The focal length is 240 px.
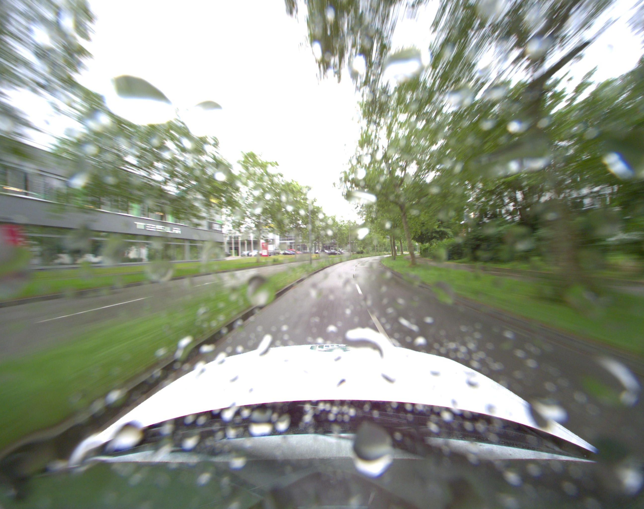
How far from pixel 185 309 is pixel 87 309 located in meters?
4.12

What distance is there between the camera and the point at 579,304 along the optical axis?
5613mm

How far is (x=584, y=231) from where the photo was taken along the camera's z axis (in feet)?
39.6

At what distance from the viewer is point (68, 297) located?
9.06 metres

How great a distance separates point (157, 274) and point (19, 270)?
378 inches

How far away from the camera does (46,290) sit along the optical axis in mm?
8687

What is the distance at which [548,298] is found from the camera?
6.12 metres

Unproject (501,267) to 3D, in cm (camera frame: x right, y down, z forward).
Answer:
(1298, 108, 1790)

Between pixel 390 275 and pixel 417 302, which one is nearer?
pixel 417 302

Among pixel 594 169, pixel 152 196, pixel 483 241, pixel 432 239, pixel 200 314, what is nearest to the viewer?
pixel 200 314

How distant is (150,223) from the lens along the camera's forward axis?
1029 inches

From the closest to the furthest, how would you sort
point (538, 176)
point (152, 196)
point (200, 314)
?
point (200, 314) → point (538, 176) → point (152, 196)

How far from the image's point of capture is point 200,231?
115 ft

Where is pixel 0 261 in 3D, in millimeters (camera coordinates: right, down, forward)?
(-20004, 493, 14804)

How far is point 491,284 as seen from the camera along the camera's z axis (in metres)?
9.27

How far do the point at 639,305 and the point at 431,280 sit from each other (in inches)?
247

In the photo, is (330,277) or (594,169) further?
(330,277)

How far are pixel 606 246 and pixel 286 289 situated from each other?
15.9 metres

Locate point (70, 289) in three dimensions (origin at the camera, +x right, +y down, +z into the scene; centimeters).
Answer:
(-995, 138, 935)

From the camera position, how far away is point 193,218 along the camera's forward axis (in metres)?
21.7

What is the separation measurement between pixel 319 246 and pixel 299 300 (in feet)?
176

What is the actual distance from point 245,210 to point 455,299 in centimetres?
2547

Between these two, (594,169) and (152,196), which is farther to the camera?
(152,196)
